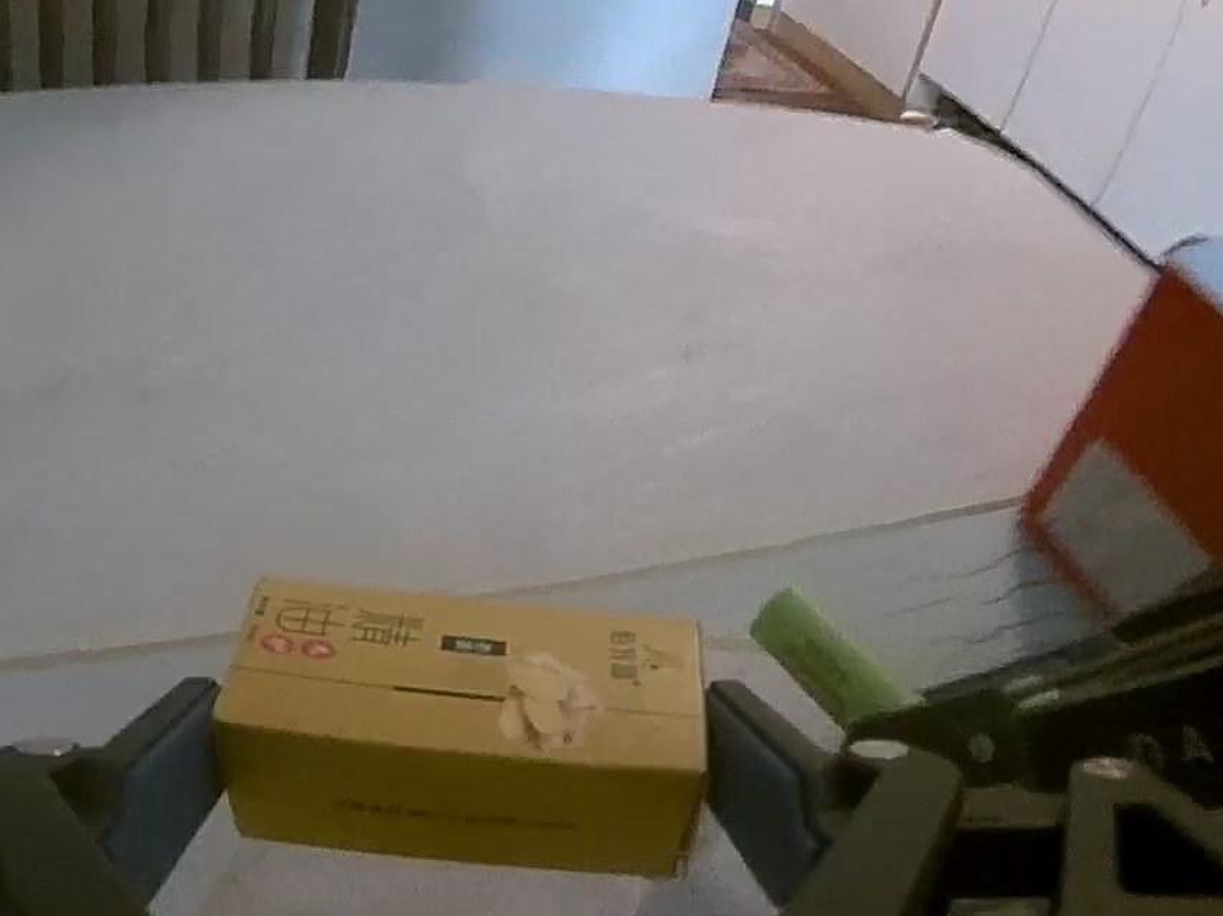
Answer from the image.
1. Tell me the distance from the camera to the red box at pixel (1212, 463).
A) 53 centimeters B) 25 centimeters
B) 25 centimeters
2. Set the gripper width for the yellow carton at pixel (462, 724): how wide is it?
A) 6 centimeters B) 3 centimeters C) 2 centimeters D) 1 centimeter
B) 3 centimeters
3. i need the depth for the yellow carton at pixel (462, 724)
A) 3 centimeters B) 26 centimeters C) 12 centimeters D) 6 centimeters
C) 12 centimeters
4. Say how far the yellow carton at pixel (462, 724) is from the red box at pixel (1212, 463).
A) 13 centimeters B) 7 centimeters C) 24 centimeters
C) 24 centimeters
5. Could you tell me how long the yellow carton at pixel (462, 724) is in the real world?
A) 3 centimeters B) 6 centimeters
B) 6 centimeters
